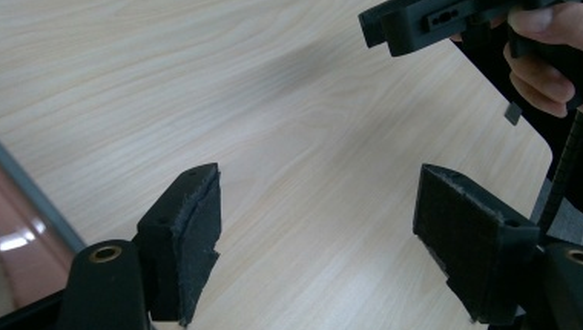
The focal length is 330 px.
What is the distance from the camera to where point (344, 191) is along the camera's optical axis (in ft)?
0.978

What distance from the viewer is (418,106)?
39.4 centimetres

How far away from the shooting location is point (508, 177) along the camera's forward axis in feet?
1.341

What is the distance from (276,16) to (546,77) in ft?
0.845

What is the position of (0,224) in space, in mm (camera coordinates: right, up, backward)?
(-164, -34, -185)

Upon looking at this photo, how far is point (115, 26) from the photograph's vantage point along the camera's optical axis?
27.6cm

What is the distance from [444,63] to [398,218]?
0.879ft

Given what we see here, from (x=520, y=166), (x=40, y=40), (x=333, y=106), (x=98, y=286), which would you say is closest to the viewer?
(x=98, y=286)

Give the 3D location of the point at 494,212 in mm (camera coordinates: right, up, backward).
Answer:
(43, -10, -70)

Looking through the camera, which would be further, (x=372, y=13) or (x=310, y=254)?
(x=310, y=254)

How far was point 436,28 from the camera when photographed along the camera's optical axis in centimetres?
17.3

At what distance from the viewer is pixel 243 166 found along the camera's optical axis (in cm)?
26.8

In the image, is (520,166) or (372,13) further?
(520,166)

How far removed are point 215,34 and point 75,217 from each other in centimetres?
20.1

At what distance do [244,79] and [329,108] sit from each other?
0.289 ft

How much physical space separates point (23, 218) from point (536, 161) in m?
0.553

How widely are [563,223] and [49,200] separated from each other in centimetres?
187.9

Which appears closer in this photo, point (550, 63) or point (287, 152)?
point (550, 63)

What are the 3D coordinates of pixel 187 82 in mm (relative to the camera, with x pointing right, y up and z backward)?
(-87, 70, -281)

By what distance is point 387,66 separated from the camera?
1.326 ft

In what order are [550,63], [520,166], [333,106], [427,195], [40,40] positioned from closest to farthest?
[427,195], [550,63], [40,40], [333,106], [520,166]

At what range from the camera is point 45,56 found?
9.50 inches

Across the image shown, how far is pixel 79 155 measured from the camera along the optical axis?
22.1 centimetres
